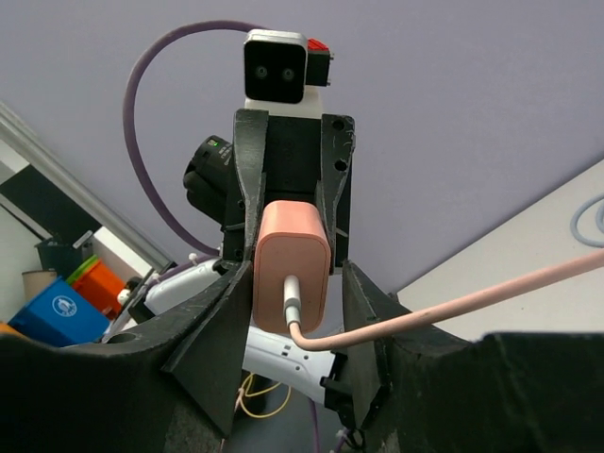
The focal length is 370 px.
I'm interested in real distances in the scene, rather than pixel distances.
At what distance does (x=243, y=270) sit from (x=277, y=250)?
0.014 m

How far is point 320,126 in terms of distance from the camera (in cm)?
23.5

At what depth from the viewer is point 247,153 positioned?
8.60 inches

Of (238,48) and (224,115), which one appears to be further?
(224,115)

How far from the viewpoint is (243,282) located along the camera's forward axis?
0.418ft

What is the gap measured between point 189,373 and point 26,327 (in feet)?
10.208

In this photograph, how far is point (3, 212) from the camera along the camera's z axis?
9.168 ft

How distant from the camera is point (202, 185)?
1.054ft

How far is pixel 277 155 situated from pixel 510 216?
0.636m

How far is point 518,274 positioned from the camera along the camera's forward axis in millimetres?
596

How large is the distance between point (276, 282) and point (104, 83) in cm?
66.2

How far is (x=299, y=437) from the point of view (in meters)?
0.662

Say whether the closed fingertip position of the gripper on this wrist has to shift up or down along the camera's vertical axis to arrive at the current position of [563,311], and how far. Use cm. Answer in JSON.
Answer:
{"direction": "down", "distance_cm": 9.9}

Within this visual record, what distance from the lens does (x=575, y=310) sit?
484 mm

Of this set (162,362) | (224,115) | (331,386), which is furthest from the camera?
(224,115)

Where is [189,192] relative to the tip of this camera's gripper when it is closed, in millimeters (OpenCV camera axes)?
(-105, -48, 191)

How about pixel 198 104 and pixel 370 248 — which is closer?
pixel 198 104

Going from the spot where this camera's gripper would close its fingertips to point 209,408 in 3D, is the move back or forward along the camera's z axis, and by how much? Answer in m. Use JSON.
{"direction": "back", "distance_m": 0.063}

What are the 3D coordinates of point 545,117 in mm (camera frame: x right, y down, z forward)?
(409, -186, 638)

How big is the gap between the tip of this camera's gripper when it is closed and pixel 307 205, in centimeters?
3.1

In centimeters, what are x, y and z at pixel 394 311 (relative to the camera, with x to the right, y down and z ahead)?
(2.1, 2.2, 9.3)

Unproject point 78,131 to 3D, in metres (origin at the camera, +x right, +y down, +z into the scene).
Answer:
(-0.425, -0.171, 0.676)

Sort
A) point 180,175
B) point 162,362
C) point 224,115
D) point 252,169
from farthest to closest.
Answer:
point 180,175
point 224,115
point 252,169
point 162,362

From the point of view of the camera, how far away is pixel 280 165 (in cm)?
22.2

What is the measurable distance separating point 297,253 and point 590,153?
743 mm

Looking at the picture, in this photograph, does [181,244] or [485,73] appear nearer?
[485,73]

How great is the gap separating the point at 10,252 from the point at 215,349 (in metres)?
3.391
